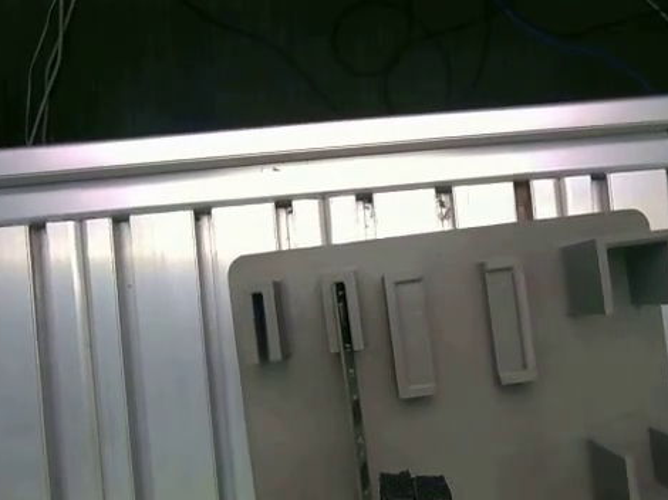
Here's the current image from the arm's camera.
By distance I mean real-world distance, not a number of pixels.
direct distance the spot at x=663, y=253–the spot at x=23, y=36: 1.279 metres
the spot at x=439, y=27 to the spot at x=574, y=377 depth separation: 0.884 metres
camera range to the spot at x=95, y=229: 0.284 metres
viewer distance to the spot at x=663, y=253: 0.235 metres
the spot at x=439, y=27 distance from the spot at x=41, y=243: 1.032 metres
the spot at x=41, y=243 vs the spot at x=23, y=36 nearer: the spot at x=41, y=243
